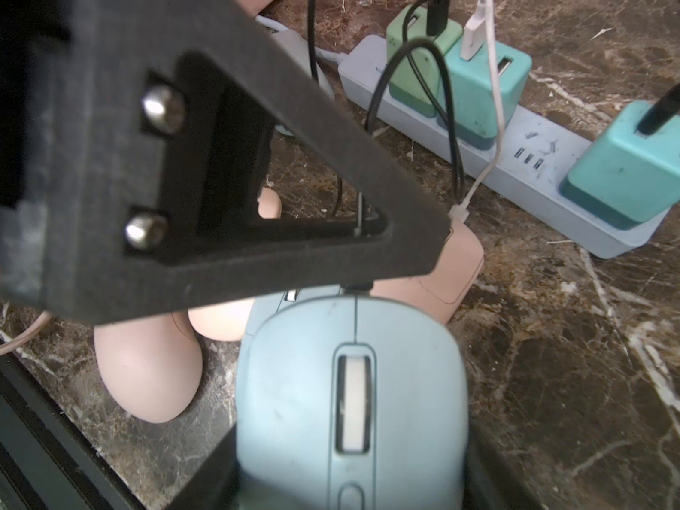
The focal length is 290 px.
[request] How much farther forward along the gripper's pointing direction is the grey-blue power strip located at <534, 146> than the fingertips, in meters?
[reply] 0.128 meters.
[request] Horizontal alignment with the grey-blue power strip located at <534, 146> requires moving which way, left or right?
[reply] Right.
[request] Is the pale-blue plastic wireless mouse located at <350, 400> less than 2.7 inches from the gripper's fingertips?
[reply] Yes.
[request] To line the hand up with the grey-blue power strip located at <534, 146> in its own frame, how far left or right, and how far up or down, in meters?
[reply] Right 0.113 meters, up 0.064 meters.
